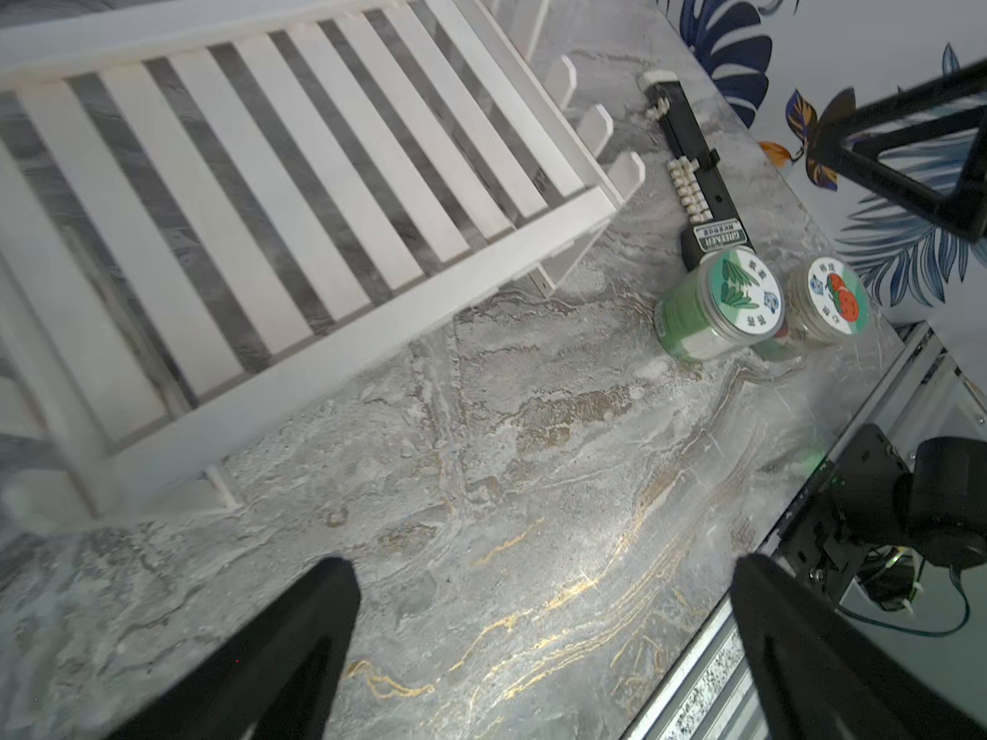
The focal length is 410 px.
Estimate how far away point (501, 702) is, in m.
0.29
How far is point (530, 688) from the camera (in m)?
0.30
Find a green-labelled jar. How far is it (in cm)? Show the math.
Location: (721, 312)
Edges: (702, 261), (731, 349)
Size in the image = √((731 − 702)² + (349 − 261)²) = 93 px
True size ≈ 7.7 cm
Depth = focal length × true size ÷ size in the image = 410 × 7.7 ÷ 93 = 33.9 cm
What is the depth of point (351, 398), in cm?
31.7
